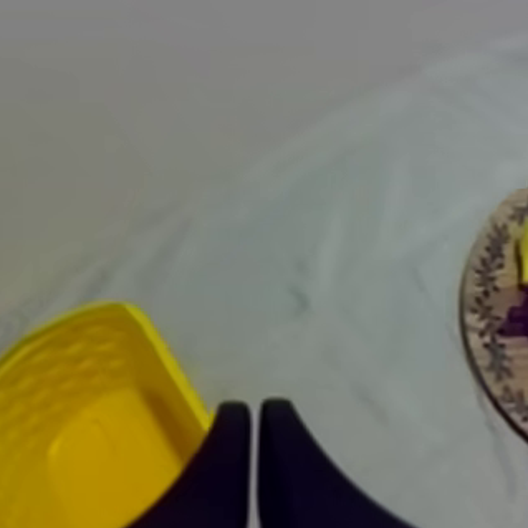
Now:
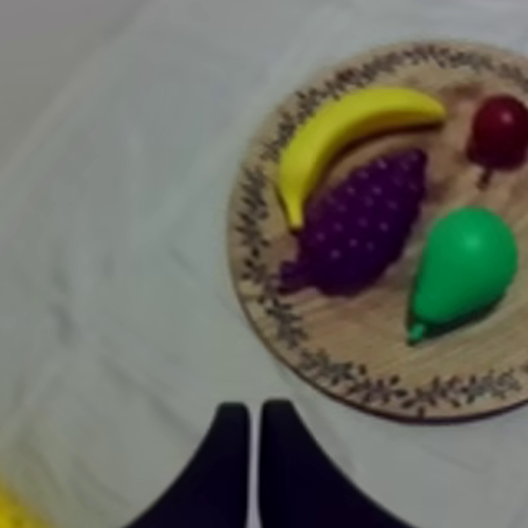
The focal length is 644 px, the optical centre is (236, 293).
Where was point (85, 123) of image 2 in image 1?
[355, 140]
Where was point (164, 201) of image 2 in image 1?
[414, 228]
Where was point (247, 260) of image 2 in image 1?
[477, 298]
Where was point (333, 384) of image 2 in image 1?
[523, 421]
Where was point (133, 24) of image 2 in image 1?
[415, 71]
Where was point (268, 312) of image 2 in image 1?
[485, 345]
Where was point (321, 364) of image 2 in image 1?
[518, 402]
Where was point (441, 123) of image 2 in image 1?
out of view
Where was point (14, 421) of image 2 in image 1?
[217, 369]
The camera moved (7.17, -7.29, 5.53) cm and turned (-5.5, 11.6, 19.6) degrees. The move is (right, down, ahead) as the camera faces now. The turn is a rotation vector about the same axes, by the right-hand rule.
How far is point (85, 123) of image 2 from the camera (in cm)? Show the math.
Same point in image 1: (355, 140)
Lens distortion: too large to triangulate
Estimated depth: about 61.9 cm
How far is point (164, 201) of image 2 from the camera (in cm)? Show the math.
Same point in image 1: (414, 228)
Lens distortion: too large to triangulate
Estimated depth: about 55.3 cm
